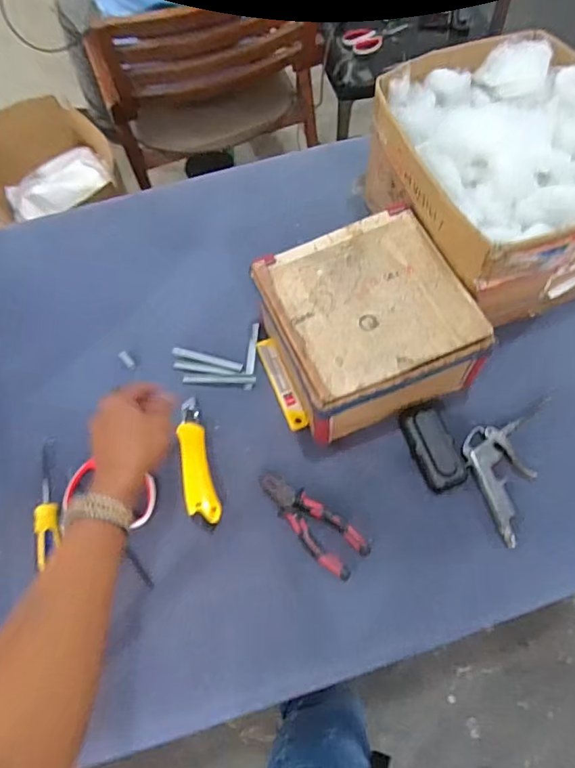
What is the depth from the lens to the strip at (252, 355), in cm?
71.3
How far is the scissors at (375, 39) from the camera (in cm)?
145.0
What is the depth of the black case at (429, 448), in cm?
63.9
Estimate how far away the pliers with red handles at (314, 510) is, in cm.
61.4
